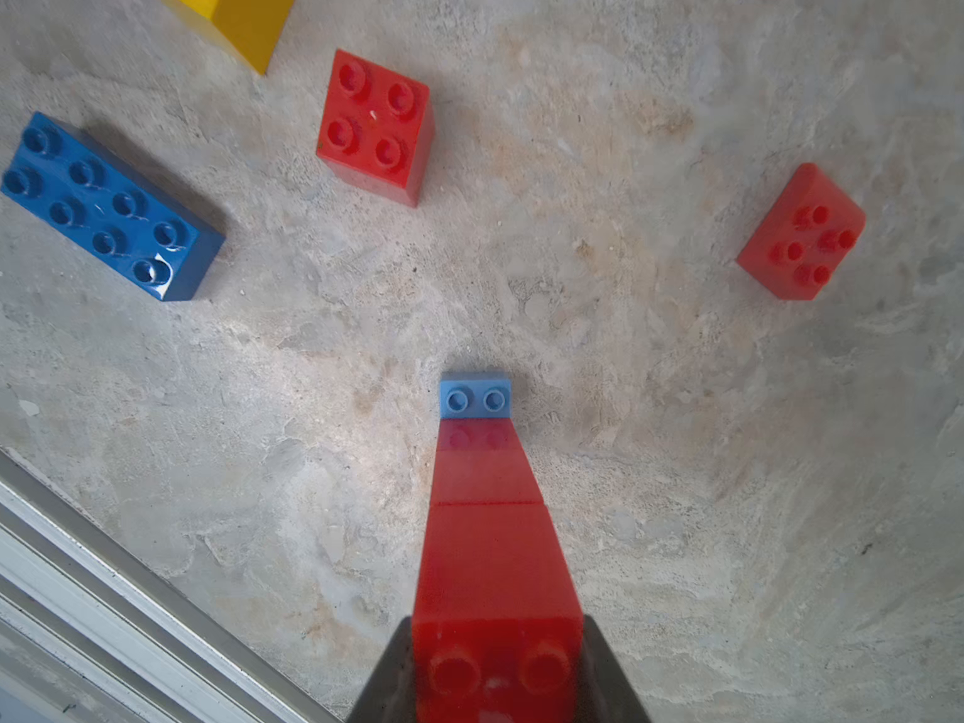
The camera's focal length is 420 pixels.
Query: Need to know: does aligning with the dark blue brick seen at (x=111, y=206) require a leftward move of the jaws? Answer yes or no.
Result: Yes.
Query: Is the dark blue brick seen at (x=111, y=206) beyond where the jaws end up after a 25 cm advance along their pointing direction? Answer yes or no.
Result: No.
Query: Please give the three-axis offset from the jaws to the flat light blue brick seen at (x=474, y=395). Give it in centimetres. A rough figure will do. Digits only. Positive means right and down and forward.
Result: -1, 0, 10
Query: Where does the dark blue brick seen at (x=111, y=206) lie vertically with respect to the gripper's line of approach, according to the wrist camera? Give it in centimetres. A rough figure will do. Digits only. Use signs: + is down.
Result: -8
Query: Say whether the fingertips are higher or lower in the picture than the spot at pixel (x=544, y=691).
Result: Higher.
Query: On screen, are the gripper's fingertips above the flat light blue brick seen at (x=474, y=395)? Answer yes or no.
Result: No.
